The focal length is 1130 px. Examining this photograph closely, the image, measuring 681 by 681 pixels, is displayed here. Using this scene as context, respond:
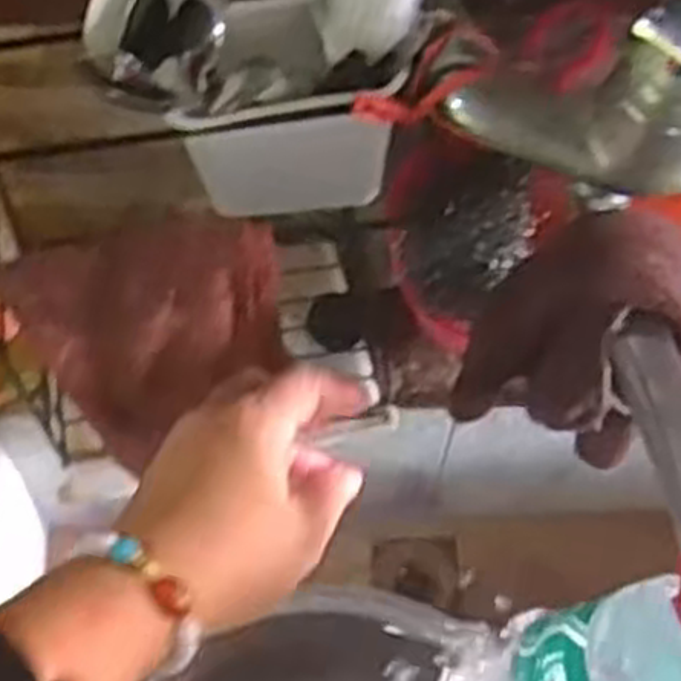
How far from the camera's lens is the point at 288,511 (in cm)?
41.2

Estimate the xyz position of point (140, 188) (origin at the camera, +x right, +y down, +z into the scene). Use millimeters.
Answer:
(-118, -89, 656)

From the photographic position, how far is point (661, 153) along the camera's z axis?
457 mm

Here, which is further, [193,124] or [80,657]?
[193,124]

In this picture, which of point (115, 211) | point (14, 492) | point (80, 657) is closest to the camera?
point (80, 657)

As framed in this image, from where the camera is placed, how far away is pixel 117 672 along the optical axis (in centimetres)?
35.7

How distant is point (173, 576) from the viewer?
372 mm

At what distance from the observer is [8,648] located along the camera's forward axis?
337 millimetres

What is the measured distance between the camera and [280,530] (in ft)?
1.333

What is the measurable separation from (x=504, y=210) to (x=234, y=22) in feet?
0.593

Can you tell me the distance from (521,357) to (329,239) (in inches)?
9.88

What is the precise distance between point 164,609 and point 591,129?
252mm

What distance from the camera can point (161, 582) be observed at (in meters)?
0.369

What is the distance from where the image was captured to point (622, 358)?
0.455 meters

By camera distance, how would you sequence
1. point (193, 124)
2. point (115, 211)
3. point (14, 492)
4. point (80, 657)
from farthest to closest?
1. point (14, 492)
2. point (115, 211)
3. point (193, 124)
4. point (80, 657)

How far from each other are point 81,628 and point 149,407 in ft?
0.540

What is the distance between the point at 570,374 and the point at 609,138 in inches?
3.87

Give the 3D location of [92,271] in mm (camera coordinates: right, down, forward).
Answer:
(-94, -26, 425)

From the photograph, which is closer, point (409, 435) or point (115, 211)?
point (115, 211)

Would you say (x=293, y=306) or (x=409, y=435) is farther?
(x=409, y=435)

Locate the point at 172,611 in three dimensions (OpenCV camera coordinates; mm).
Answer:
(-55, 89, 368)

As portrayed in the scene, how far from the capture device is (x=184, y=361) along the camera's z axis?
19.05 inches

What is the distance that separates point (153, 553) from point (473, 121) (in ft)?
0.732
